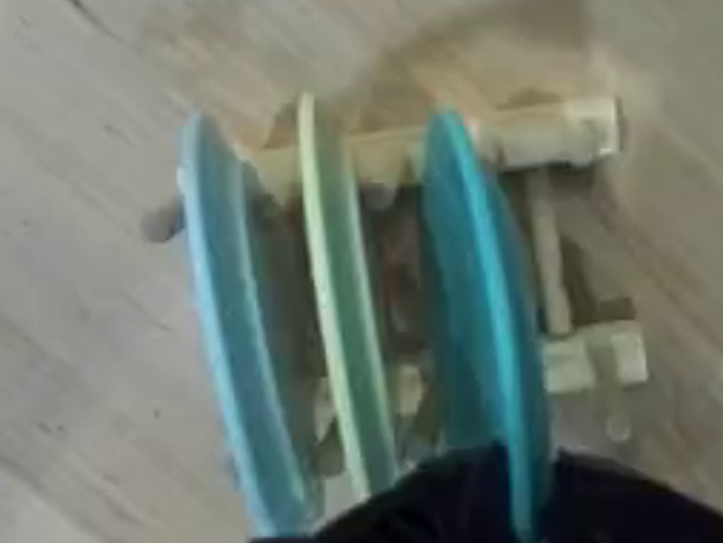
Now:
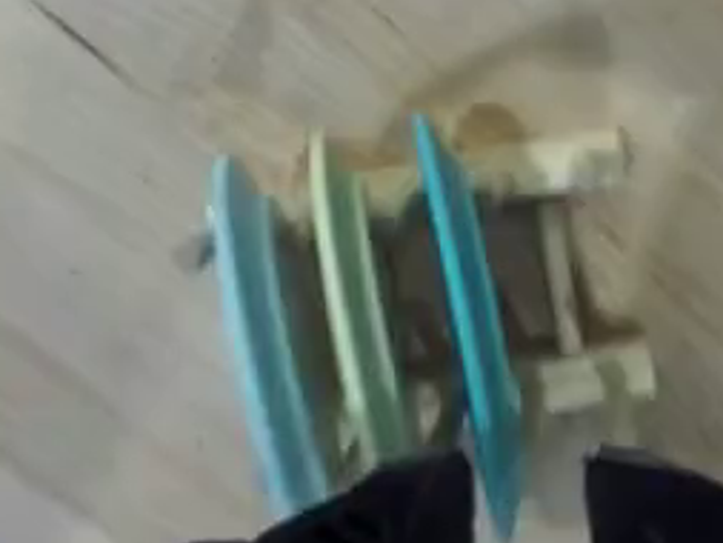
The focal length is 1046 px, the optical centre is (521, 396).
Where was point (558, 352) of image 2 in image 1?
[550, 332]
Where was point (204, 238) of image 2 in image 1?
[174, 197]
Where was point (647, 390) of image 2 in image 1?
[639, 375]
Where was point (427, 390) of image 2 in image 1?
[409, 369]
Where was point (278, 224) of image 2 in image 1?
[252, 186]
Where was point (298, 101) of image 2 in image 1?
[275, 53]
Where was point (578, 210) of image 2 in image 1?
[568, 183]
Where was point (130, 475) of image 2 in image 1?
[79, 441]
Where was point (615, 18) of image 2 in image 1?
out of view
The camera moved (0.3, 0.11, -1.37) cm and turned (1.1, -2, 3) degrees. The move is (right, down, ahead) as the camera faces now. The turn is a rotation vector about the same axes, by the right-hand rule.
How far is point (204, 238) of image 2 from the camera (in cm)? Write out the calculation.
Same point in image 1: (174, 197)
Lens distortion: small
Without the rotation = (174, 197) rotated by (-1.1, 2, -3) degrees = (206, 237)
Disparity in x = 206 - 204 = 2 px, too small to triangulate
Estimated depth ≈ 31.7 cm
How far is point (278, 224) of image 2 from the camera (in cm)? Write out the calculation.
Same point in image 1: (252, 186)
Lens distortion: small
Without the rotation = (252, 186) rotated by (-1.1, 2, -3) degrees = (282, 222)
Disparity in x = 282 - 278 = 4 px, too small to triangulate
Estimated depth ≈ 25.2 cm
